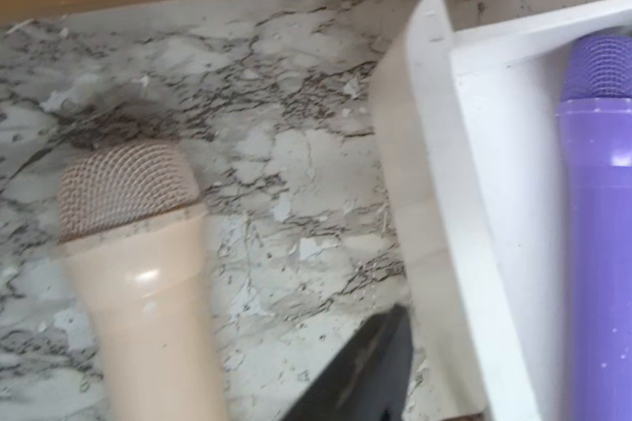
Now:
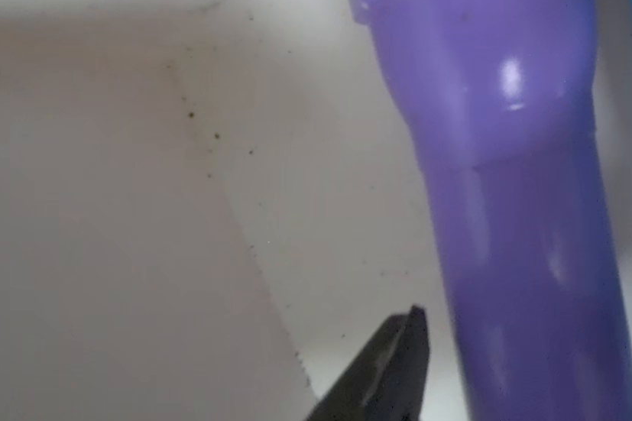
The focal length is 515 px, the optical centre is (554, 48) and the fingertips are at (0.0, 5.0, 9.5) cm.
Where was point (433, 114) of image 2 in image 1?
[598, 162]
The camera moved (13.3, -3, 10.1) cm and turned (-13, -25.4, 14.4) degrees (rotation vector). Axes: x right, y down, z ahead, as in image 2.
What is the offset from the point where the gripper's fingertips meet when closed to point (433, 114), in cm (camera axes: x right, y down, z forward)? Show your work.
Match in image 1: (598, 162)
Lens distortion: small
Without the rotation = (598, 162) rotated by (13, 25.4, -14.4) degrees = (866, 3)
Parallax in x = 866 − 433 = 433 px
Pixels from centre = 866 − 554 = 312 px
Depth = (focal length × move right − pixels from centre × move ahead) ÷ parallax = (515 × 13.3 − 312 × 10.1) ÷ 433 = (6849.5 − 3151.2) ÷ 433 = 3698.3 ÷ 433 = 8.5 cm
Right of the camera = (x − centre x) × depth ÷ focal length = (433 − 554) × 8.5 ÷ 515 = -2.0 cm
Down from the camera = (y − centre y) × depth ÷ focal length = (114 − 48) × 8.5 ÷ 515 = 1.1 cm
Offset = (right, down, depth) − fingertips = (-2.0, 1.1, 8.5) − (0.0, 5.0, 9.5) = (-2.0, -3.9, -1.0) cm
Would the fingertips close on that exact spot? no
